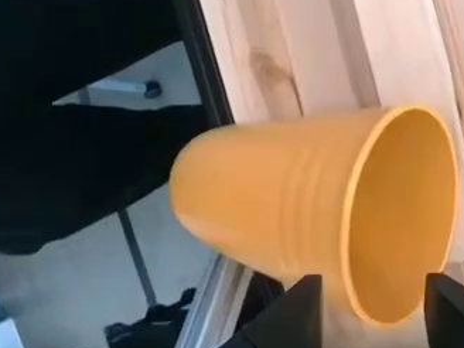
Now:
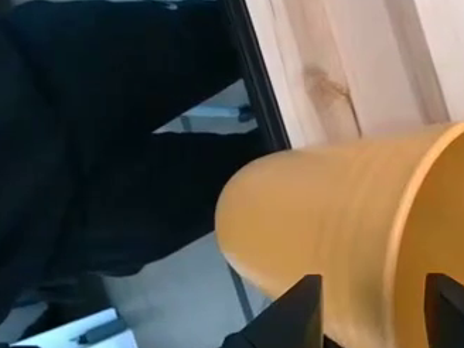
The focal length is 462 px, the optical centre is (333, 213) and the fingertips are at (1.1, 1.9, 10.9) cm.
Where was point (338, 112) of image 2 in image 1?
[282, 93]
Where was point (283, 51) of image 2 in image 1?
[231, 35]
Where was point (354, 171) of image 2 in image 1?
[303, 149]
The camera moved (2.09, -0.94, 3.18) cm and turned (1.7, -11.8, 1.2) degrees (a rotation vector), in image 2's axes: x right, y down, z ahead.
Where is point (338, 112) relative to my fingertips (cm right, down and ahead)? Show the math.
Match in image 1: (282, 93)
Lens distortion: small
Corrected for the turn = (282, 93) rotated by (-1.7, 11.8, -1.2) degrees = (375, 108)
Parallax in x = 375 - 338 = 37 px
Pixels from centre = 375 - 333 = 42 px
Depth = (focal length · move right - pixels from centre · move ahead) / parallax = (462 · 2.09 - 42 · 3.18) / 37 = (965.58 - 133.56) / 37 = 832.02 / 37 = 22.5 cm
Right of the camera = (x - centre x) · depth / focal length = (338 - 333) · 22.5 / 462 = 0.2 cm
Down from the camera = (y - centre y) · depth / focal length = (112 - 213) · 22.5 / 462 = -4.9 cm
Offset = (right, down, depth) - fingertips = (0.2, -4.9, 22.5) - (1.1, 1.9, 10.9) = (-0.9, -6.8, 11.6) cm
Between the fingers? no
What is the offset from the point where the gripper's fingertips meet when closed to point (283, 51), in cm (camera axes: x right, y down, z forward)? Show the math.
Match in image 1: (231, 35)
Lens distortion: small
Corrected for the turn = (231, 35) rotated by (-1.7, 11.8, -1.2) degrees = (325, 56)
Parallax in x = 325 - 283 = 42 px
Pixels from centre = 325 - 333 = -8 px
Depth = (focal length · move right - pixels from centre · move ahead) / parallax = (462 · 2.09 - (-8) · 3.18) / 42 = (965.58 - (-25.44)) / 42 = 991.02 / 42 = 23.6 cm
Right of the camera = (x - centre x) · depth / focal length = (283 - 333) · 23.6 / 462 = -2.6 cm
Down from the camera = (y - centre y) · depth / focal length = (51 - 213) · 23.6 / 462 = -8.3 cm
Offset = (right, down, depth) - fingertips = (-2.6, -8.3, 23.6) - (1.1, 1.9, 10.9) = (-3.7, -10.2, 12.7) cm
Between the fingers? no
